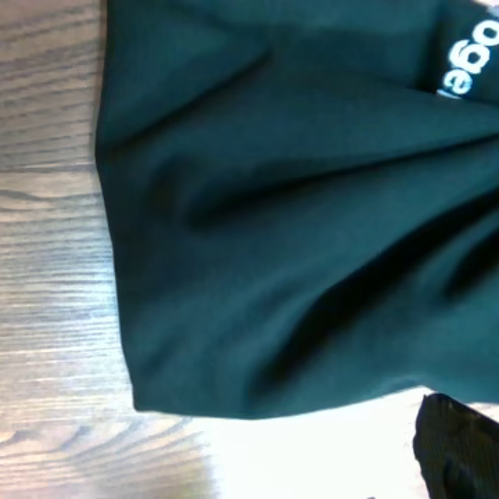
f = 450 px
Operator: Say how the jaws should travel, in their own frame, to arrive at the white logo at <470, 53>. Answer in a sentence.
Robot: In the end effector's own frame, reaching the white logo at <470, 53> takes a move of 0.099 m right, 0.065 m up and 0.111 m forward.
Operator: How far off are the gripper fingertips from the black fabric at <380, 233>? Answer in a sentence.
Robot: The straight-line distance between the gripper tips and the black fabric at <380, 233> is 0.137 m.
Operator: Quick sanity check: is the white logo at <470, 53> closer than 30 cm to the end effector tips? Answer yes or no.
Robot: yes
